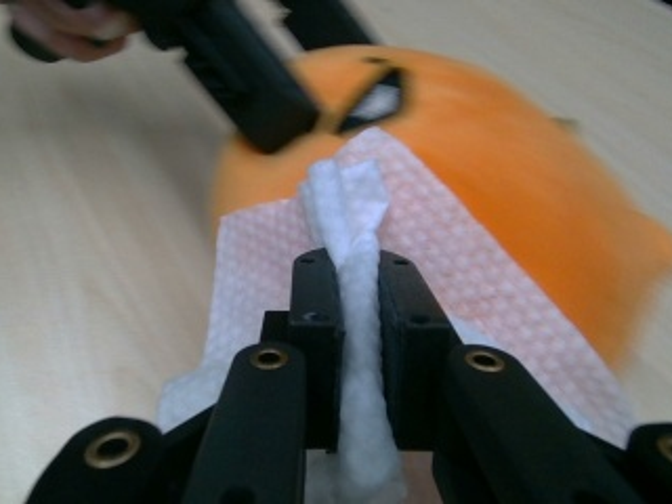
| more distant of the surface at (x=194, y=68) / the surface at (x=145, y=179) | The surface at (x=145, y=179) |
| more remote of the surface at (x=402, y=34) and the surface at (x=101, y=347) | The surface at (x=402, y=34) |
| more distant: the surface at (x=593, y=297) or the surface at (x=40, y=351) | The surface at (x=40, y=351) |
| the surface at (x=654, y=181) distance from viewpoint | 28.0 cm |
| the surface at (x=593, y=297) ↔ the surface at (x=145, y=179) distance | 19.5 cm |
| real distance the surface at (x=40, y=351) to the surface at (x=402, y=34) | 31.1 cm |
